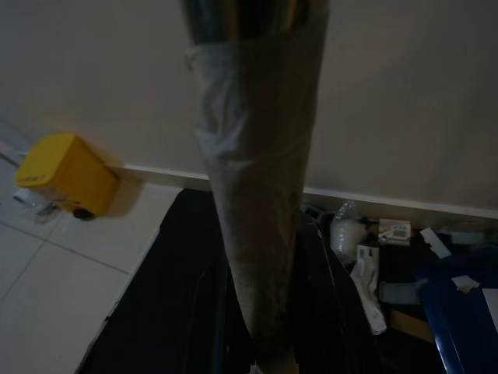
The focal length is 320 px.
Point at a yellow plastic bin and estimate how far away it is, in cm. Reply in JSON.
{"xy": [61, 169], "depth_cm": 100.0}
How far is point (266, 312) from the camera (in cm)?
6.3
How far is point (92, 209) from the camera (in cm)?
109.5
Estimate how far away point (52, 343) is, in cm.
89.0
